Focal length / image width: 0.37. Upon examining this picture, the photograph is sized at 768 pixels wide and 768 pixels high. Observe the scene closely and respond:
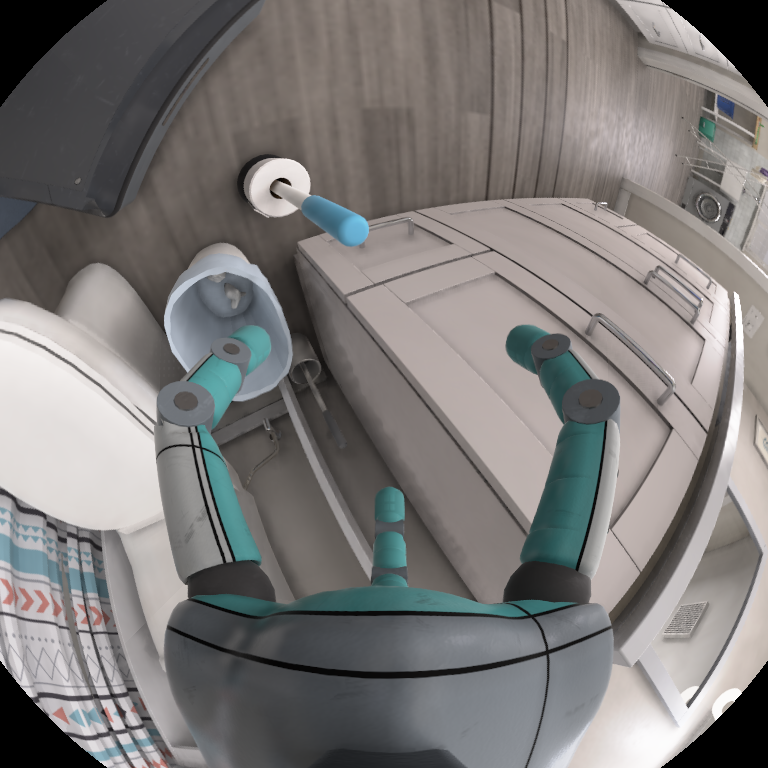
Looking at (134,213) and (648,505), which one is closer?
(648,505)

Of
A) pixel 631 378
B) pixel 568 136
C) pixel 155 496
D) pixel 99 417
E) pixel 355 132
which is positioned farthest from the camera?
pixel 568 136

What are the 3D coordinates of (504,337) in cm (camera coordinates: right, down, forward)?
(14.9, -5.8, 32.9)

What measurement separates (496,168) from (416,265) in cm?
68.7

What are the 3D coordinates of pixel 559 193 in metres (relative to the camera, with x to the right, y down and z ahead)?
(0.796, -0.864, 0.916)

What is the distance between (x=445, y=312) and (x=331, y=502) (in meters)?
0.36

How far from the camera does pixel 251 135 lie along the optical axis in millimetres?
391

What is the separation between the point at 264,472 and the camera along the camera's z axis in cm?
73.0

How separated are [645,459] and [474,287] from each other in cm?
33.1

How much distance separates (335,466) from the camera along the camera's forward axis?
734 mm

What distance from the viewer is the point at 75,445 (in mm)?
203

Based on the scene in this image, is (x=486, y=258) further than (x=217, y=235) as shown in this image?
No

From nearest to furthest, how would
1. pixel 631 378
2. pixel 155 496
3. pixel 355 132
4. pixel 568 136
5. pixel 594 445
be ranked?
1. pixel 594 445
2. pixel 631 378
3. pixel 155 496
4. pixel 355 132
5. pixel 568 136

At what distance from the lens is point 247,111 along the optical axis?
1.129 feet

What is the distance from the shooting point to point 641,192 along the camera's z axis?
945 mm

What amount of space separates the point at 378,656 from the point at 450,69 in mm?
965

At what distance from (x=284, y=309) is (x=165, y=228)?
40.4 cm

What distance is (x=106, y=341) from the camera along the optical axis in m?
0.33

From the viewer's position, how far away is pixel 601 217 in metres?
0.69

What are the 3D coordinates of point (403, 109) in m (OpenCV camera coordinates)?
(0.049, -0.688, 0.478)

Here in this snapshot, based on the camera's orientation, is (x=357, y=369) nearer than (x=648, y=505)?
No

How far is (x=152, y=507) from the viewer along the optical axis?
1.172ft

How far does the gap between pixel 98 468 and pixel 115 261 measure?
0.47 m
